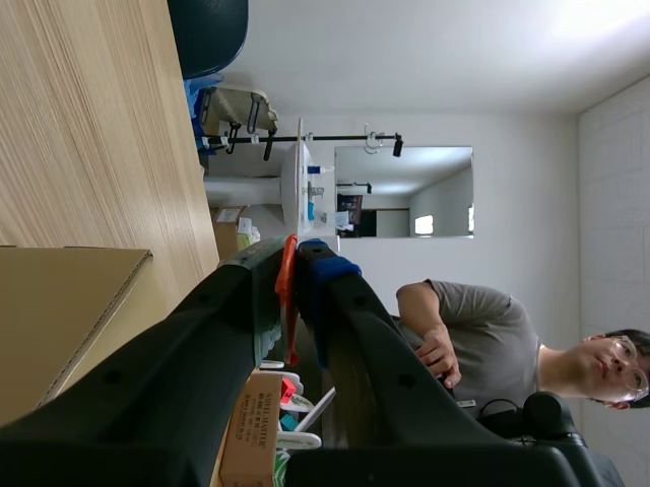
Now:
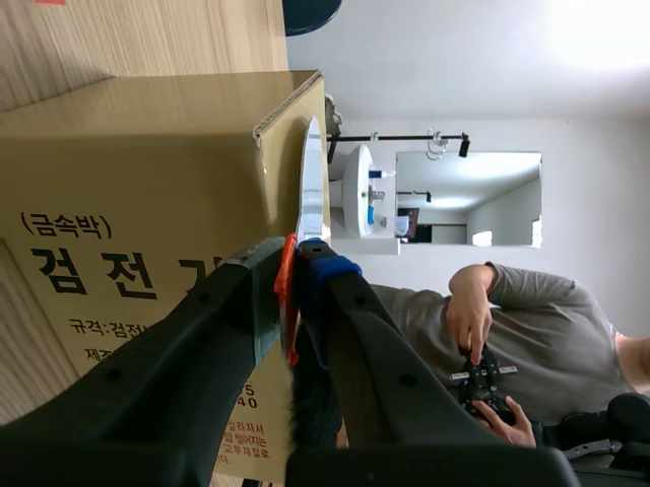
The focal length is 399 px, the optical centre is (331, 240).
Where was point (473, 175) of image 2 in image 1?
[412, 163]
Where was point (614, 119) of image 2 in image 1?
[537, 113]
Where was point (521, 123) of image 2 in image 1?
[453, 117]
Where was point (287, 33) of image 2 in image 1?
[186, 77]
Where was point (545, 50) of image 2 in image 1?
[472, 51]
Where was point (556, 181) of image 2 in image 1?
[486, 173]
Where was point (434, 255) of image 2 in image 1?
[376, 250]
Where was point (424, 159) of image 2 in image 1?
[362, 153]
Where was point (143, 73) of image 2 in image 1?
out of view
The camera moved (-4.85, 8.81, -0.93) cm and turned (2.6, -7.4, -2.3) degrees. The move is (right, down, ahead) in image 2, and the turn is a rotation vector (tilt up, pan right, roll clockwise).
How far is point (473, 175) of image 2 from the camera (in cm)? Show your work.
Match in image 1: (412, 163)
Lens distortion: small
Corrected for the turn = (412, 163) rotated by (-2.6, 7.4, 2.3) degrees = (469, 184)
Shift in y = 184 - 175 = 9 px, too small to triangulate
Depth by eye ≈ 258.2 cm
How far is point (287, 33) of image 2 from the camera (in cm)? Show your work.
Match in image 1: (186, 77)
Lens distortion: small
Corrected for the turn = (186, 77) rotated by (-2.6, 7.4, 2.3) degrees = (250, 99)
Shift in y = 99 - 33 = 66 px
Pixels from centre = 99 - 240 = -141 px
Depth = (focal length · move down - pixels from centre · move ahead) / shift = (399 · 8.81 - (-141) · (-0.93)) / 66 = (3515.19 - 131.13) / 66 = 3384.06 / 66 = 51.3 cm
